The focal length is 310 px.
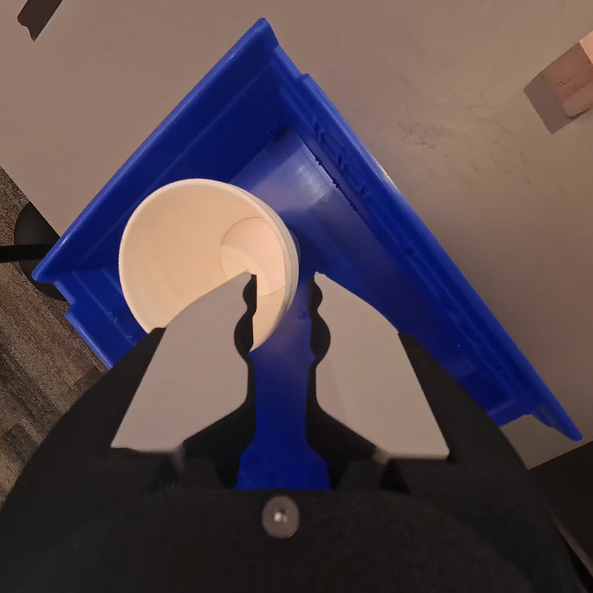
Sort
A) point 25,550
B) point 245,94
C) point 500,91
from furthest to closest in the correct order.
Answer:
point 500,91 > point 245,94 > point 25,550

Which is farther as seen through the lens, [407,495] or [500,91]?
[500,91]

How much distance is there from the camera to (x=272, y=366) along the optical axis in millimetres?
303

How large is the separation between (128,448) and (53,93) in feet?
1.196

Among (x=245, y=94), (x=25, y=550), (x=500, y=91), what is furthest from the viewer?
(x=500, y=91)

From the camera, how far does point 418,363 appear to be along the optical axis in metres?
0.084

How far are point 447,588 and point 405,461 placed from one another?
20mm

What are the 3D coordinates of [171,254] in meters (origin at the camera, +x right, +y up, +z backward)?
(-0.070, 0.023, -0.171)

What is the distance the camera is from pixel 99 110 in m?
0.280

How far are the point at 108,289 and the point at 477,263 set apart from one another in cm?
30.0

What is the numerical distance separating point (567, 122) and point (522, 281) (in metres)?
0.116

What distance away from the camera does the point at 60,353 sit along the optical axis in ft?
4.099

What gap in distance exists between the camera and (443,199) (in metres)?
0.257

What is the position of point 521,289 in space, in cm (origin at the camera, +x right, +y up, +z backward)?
(18.0, 0.4, -26.2)

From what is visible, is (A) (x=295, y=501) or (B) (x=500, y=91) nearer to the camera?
(A) (x=295, y=501)

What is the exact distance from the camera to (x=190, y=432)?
63mm

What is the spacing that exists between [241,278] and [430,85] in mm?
230

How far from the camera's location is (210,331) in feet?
0.300

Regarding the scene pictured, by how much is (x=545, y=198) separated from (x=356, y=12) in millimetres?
199

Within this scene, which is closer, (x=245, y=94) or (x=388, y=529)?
(x=388, y=529)

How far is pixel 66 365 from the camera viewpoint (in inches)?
49.47

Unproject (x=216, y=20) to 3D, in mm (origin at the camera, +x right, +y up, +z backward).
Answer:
(-65, 220, -253)

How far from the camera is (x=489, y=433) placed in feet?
0.222
